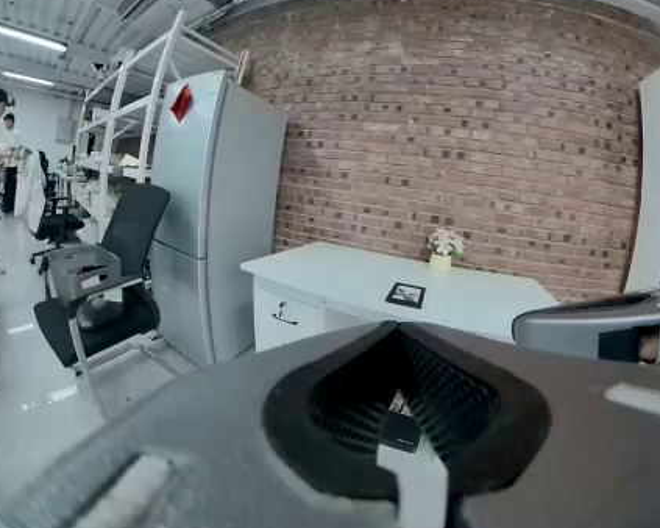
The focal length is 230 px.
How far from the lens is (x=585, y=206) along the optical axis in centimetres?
71.0

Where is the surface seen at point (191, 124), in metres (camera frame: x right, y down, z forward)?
(-0.672, -0.590, 0.929)

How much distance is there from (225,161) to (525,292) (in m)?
1.427

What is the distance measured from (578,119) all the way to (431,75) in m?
0.837

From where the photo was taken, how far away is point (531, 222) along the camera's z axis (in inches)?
34.35

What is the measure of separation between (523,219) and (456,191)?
377mm

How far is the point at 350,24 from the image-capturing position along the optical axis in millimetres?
1007

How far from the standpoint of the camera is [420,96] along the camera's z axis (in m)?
0.957

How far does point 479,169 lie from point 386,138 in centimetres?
52.6

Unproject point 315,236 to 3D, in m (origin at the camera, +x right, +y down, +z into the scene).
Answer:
(-0.087, -0.162, 1.438)

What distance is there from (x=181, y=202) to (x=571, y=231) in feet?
6.269

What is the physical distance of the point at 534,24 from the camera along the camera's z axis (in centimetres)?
52.3

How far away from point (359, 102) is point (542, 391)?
1424mm

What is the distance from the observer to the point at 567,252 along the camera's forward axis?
0.816m

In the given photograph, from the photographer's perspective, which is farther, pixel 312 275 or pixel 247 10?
pixel 247 10

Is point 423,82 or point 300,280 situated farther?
point 423,82

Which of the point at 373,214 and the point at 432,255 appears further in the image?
the point at 373,214

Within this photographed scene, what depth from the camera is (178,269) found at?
3.817ft

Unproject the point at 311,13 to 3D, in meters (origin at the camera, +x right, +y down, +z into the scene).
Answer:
(-0.254, -1.694, 1.098)

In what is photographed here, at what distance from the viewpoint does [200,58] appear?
1.163 metres

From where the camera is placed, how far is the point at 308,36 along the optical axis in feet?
3.779
